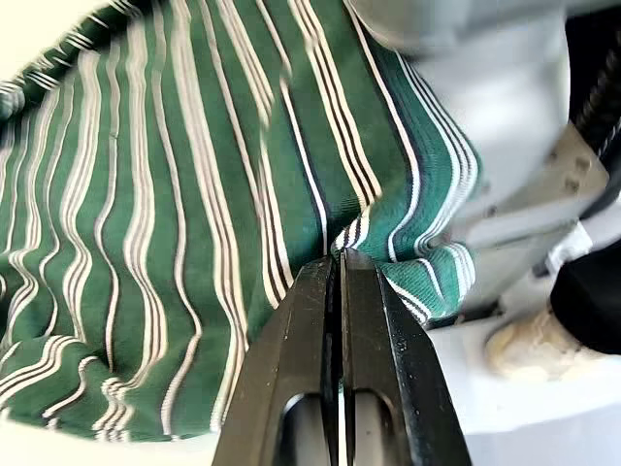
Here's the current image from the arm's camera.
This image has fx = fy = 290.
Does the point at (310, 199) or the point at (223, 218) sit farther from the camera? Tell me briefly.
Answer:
Farther: the point at (223, 218)
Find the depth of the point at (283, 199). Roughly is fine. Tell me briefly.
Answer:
Depth: 0.11 m.
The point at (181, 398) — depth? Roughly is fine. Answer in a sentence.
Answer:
The depth is 0.11 m.
